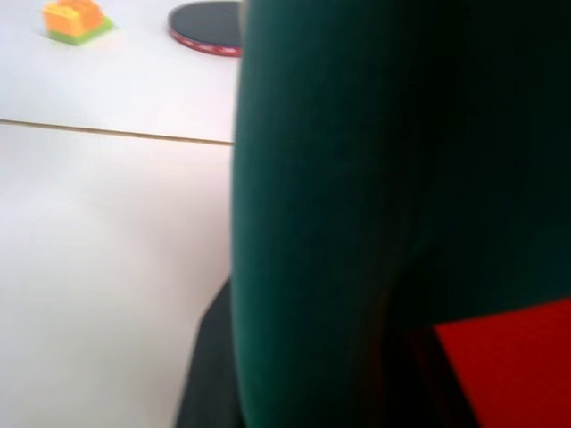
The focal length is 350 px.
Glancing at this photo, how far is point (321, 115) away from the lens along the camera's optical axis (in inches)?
2.40

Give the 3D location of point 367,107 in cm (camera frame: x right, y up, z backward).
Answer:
(1.2, 1.5, -4.9)

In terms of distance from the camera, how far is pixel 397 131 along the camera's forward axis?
0.162 feet

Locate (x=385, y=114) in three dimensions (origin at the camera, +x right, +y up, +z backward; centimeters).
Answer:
(1.5, 1.4, -4.8)

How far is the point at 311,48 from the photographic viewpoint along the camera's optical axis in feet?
0.189

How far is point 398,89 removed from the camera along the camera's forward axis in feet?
0.155

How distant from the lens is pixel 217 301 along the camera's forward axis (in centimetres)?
7.1

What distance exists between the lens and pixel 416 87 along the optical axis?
0.157ft

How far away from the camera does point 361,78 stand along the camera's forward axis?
48 mm

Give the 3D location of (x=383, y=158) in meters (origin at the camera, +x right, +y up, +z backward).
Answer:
(0.014, 0.008, -0.049)

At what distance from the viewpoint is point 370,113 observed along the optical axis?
0.160 ft

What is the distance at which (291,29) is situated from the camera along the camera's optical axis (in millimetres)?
64
